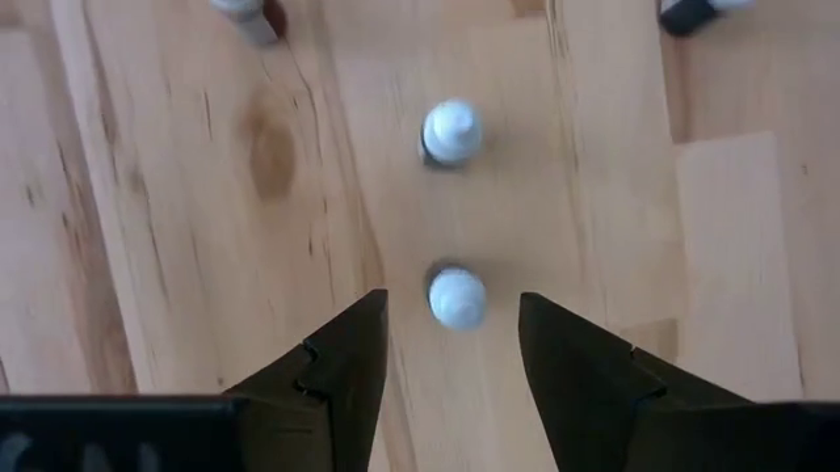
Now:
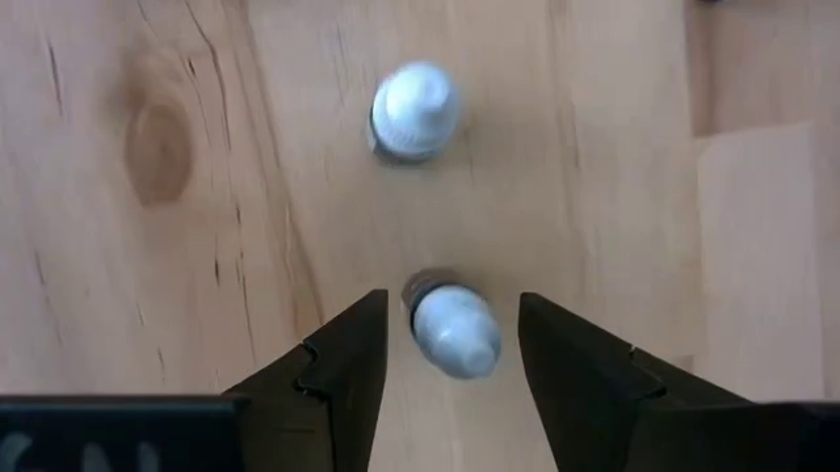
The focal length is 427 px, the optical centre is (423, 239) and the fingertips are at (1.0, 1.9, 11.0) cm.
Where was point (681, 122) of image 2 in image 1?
[662, 132]
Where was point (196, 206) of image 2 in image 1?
[296, 200]
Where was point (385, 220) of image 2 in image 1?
[429, 210]
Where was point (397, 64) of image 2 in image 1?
[439, 99]
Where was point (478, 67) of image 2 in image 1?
[499, 96]
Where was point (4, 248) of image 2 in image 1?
[174, 233]
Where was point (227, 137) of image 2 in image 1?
[319, 150]
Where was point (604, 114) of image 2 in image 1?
[598, 127]
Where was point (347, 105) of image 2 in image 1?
[403, 127]
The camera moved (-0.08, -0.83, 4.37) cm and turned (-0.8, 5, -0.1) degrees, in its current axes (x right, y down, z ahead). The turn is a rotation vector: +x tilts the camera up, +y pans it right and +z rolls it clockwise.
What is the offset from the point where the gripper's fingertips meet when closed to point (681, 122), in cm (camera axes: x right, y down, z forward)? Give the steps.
Match in image 1: (662, 132)
Lens distortion: small
With the camera's turn undone = (662, 132) rotated by (0.8, -5, 0.1) degrees = (616, 131)
Disparity in x = 616 - 681 = -65 px
Pixels from centre = 616 - 423 = 193 px
Depth = (focal length * move right - pixels from centre * move ahead) / disparity = (427 * (-0.08) - 193 * 4.37) / (-65) = (-34.16 - 843.41) / (-65) = -877.57 / (-65) = 13.5 cm
Right of the camera = (x - centre x) * depth / focal length = (681 - 423) * 13.5 / 427 = 8.2 cm
Down from the camera = (y - centre y) * depth / focal length = (122 - 239) * 13.5 / 427 = -3.7 cm
From the fingertips = (right, down, depth) - fingertips = (8.2, -3.7, 13.5) - (1.0, 1.9, 11.0) = (7.2, -5.6, 2.5) cm
If I closed now, would that point be between the fingertips? no
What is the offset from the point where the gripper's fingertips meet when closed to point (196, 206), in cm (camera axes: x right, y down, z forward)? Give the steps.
Match in image 1: (296, 200)
Lens distortion: small
With the camera's turn undone = (296, 200) rotated by (0.8, -5, 0.1) degrees = (254, 192)
Disparity in x = 254 - 196 = 58 px
Pixels from centre = 254 - 423 = -169 px
Depth = (focal length * move right - pixels from centre * move ahead) / disparity = (427 * (-0.08) - (-169) * 4.37) / 58 = (-34.16 - (-738.53)) / 58 = 704.37 / 58 = 12.1 cm
Right of the camera = (x - centre x) * depth / focal length = (196 - 423) * 12.1 / 427 = -6.4 cm
Down from the camera = (y - centre y) * depth / focal length = (206 - 239) * 12.1 / 427 = -0.9 cm
From the fingertips = (right, down, depth) - fingertips = (-6.4, -0.9, 12.1) - (1.0, 1.9, 11.0) = (-7.4, -2.8, 1.1) cm
If I closed now, would that point be between the fingertips? no
